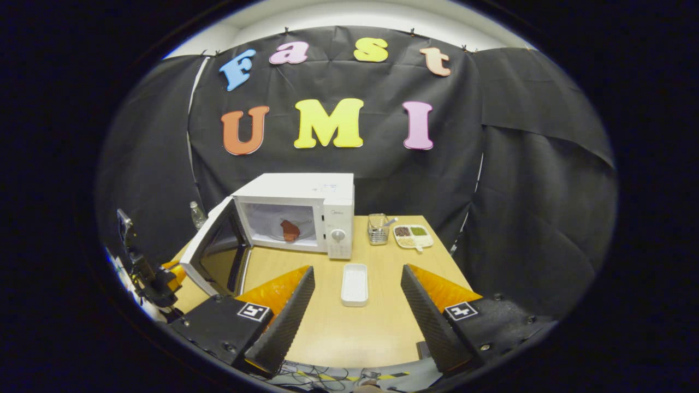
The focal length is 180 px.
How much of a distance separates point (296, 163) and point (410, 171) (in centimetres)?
62.2

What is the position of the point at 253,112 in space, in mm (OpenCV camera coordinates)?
(-548, -555, 732)

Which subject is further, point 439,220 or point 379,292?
point 439,220

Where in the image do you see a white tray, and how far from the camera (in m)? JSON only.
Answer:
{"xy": [354, 284], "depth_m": 0.463}

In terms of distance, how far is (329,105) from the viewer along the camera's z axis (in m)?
0.788

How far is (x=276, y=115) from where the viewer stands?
0.773 metres

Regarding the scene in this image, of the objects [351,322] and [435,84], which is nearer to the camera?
[351,322]

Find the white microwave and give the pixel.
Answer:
(306,209)

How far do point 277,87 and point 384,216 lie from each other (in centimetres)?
95.6

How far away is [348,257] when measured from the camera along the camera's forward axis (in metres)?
0.593

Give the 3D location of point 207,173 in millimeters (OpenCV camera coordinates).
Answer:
(-947, -202, 833)

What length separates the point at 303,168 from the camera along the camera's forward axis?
2.995 ft

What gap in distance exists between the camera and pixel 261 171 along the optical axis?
34.96 inches

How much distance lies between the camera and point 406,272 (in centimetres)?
12.6

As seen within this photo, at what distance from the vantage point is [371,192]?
96.6 centimetres

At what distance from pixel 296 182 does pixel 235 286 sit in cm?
48.6

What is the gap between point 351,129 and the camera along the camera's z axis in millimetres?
841

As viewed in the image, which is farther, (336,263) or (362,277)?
(336,263)

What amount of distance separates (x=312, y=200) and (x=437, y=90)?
926mm

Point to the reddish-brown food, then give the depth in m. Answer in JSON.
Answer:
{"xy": [289, 230], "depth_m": 0.667}
